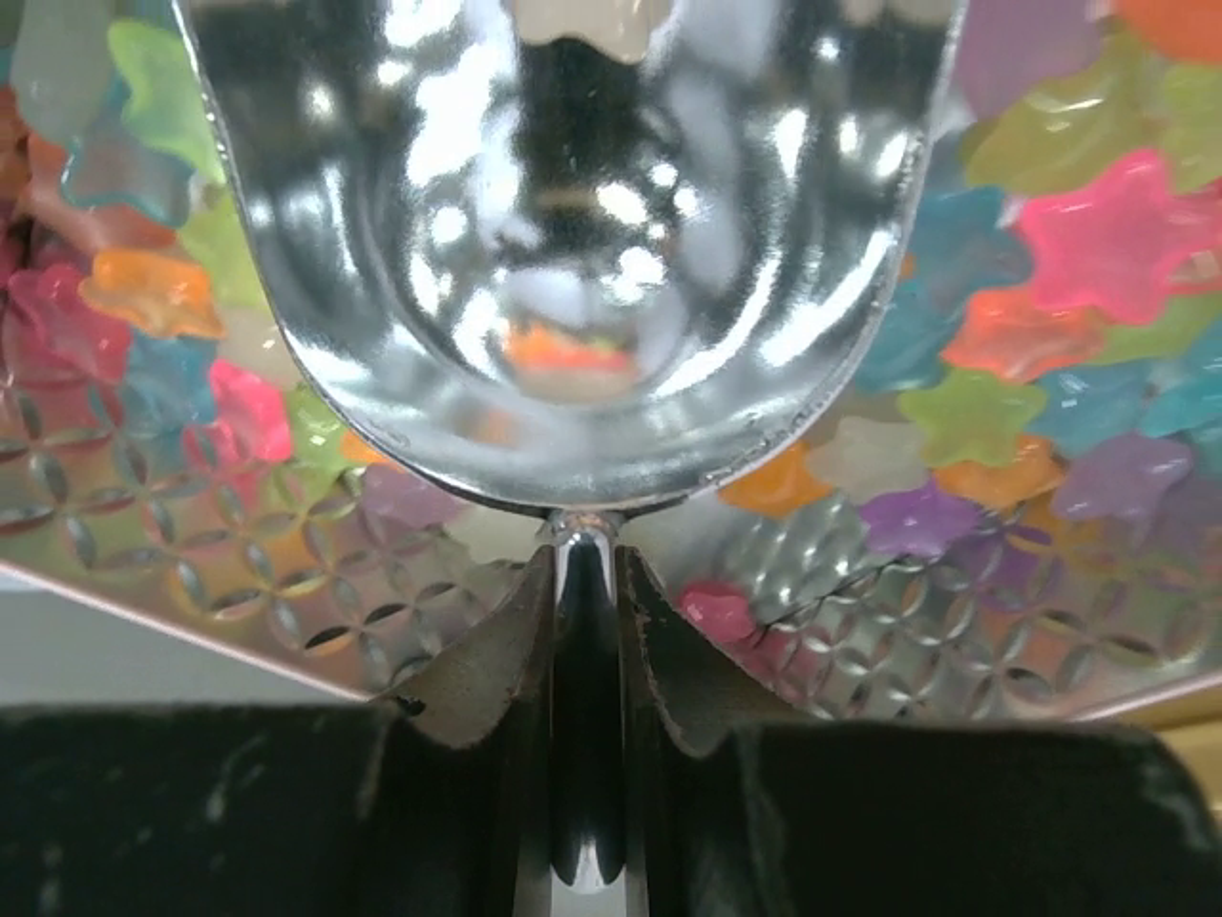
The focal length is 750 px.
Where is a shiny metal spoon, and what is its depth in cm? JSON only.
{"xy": [579, 277], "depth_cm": 9.9}
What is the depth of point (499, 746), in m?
0.062
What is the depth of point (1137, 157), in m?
0.094
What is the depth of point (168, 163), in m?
0.109
